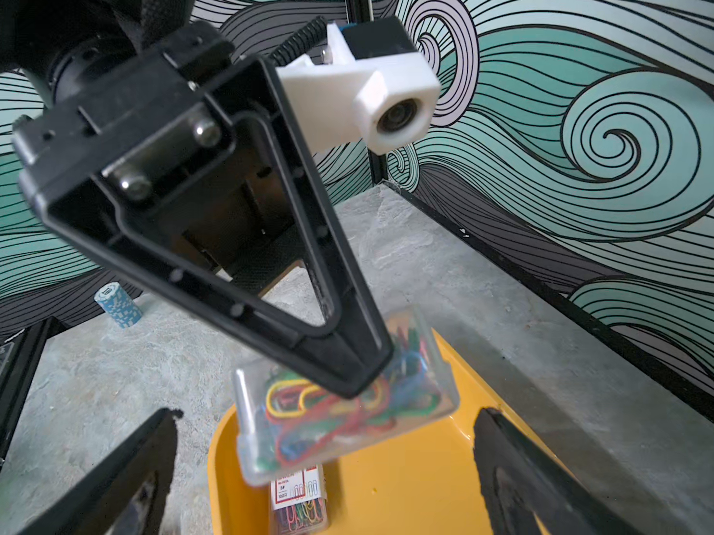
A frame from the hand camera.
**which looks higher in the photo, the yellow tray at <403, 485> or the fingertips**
the fingertips

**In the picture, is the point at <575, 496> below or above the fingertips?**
below

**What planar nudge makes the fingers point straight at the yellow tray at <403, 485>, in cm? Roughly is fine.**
right: 8 cm, down: 24 cm

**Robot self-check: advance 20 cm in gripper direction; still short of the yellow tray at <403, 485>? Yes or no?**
no

